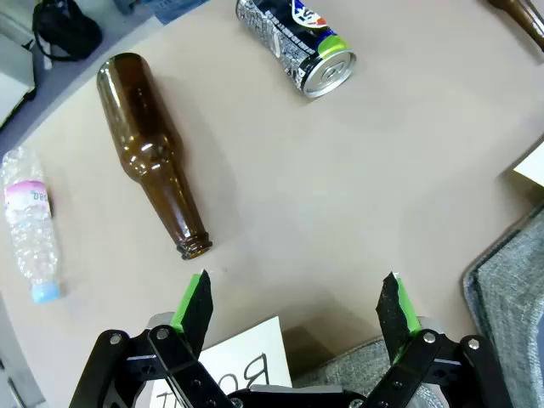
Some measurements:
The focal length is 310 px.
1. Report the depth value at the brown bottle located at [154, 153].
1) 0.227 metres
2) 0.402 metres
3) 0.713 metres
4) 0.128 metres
1
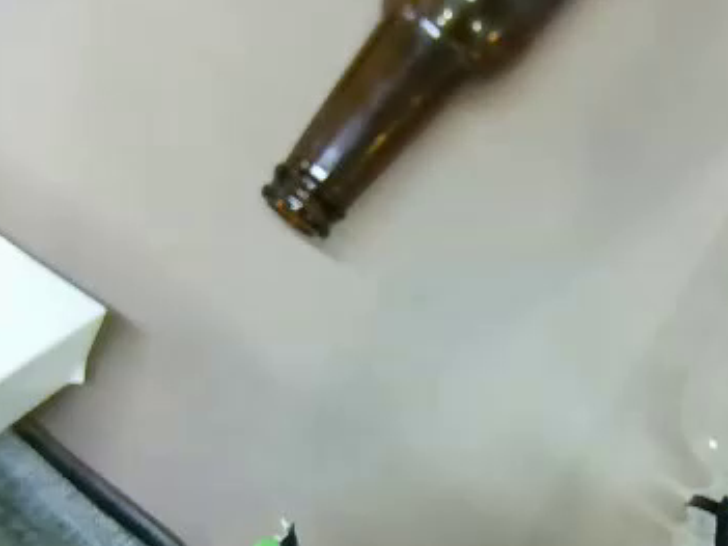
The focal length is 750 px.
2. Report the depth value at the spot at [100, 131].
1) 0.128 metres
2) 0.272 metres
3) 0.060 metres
2
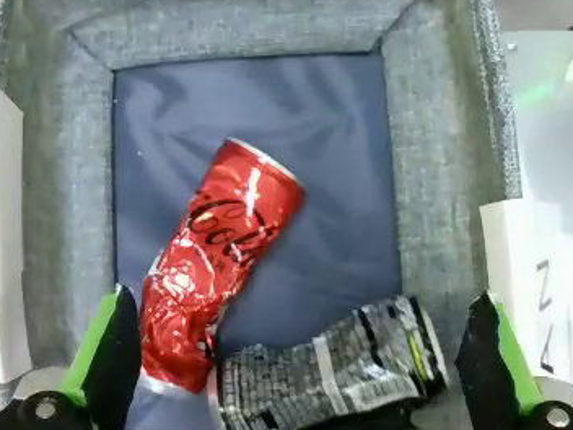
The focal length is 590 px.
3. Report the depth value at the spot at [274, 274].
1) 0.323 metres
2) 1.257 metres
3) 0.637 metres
1
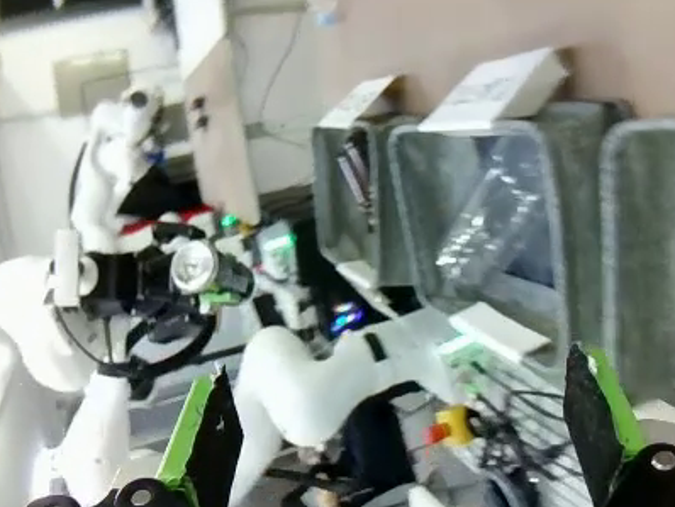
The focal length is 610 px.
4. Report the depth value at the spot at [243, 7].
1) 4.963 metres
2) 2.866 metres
2
